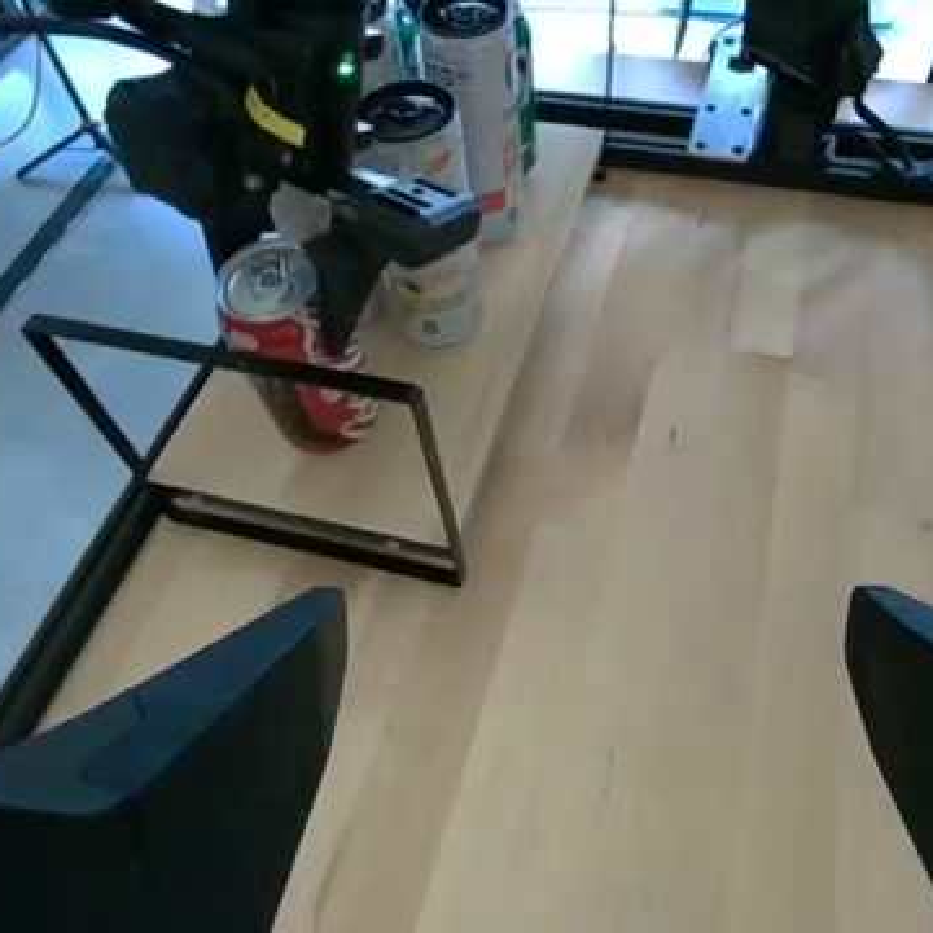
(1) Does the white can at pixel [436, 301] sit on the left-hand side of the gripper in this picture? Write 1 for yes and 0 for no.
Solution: 1
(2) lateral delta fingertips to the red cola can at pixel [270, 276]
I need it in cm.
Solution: Estimate: 13.2 centimetres to the left.
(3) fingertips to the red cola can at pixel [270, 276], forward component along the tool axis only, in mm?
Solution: The red cola can at pixel [270, 276] is 333 millimetres ahead.
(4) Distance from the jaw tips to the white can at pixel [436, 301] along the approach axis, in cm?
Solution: 42.7 centimetres in the pointing direction.
